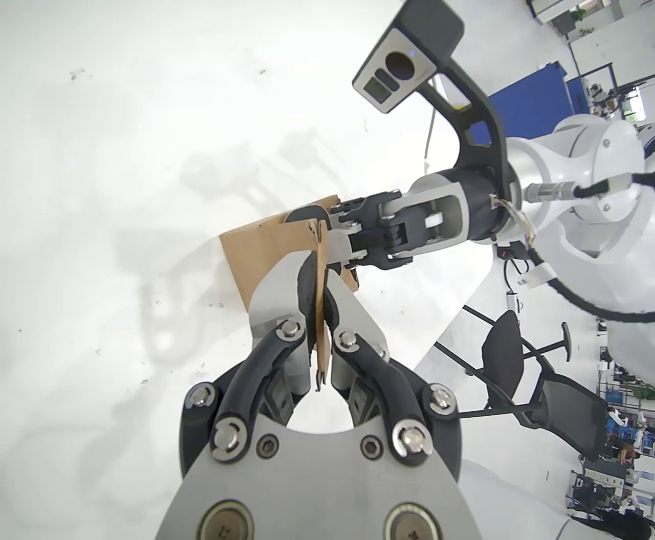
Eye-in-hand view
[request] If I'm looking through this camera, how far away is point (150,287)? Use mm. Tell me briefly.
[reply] Point (150,287) is at a depth of 200 mm.
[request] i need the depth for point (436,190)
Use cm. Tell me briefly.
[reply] From where the picture was taken, point (436,190) is about 14.6 cm away.
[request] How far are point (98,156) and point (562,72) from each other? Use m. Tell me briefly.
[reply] The real-world distance between point (98,156) and point (562,72) is approximately 1.547 m.
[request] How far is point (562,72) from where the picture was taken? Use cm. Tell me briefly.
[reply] The range from the camera to point (562,72) is 87.4 cm.
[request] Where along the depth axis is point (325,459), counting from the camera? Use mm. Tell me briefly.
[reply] The camera sees point (325,459) at a depth of 56 mm.
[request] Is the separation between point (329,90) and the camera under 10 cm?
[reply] No
